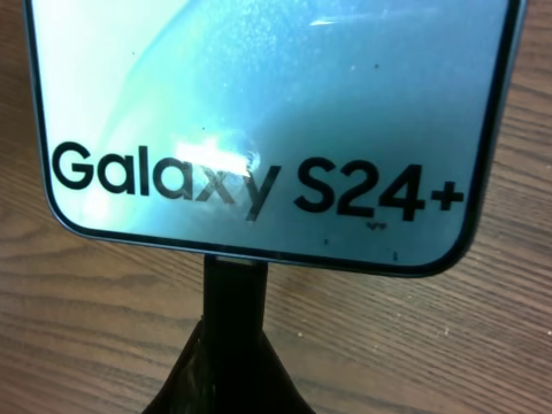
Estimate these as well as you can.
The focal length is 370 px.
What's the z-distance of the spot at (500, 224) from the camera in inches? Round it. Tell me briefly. That's 7 inches.
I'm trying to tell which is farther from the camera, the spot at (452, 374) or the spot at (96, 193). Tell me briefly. The spot at (452, 374), by depth.
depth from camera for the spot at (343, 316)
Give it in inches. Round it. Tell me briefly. The camera is 7 inches from the spot at (343, 316).
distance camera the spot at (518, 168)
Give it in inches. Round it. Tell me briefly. The camera is 8 inches from the spot at (518, 168).
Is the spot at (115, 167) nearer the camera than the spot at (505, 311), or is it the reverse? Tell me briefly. The spot at (115, 167) is closest.
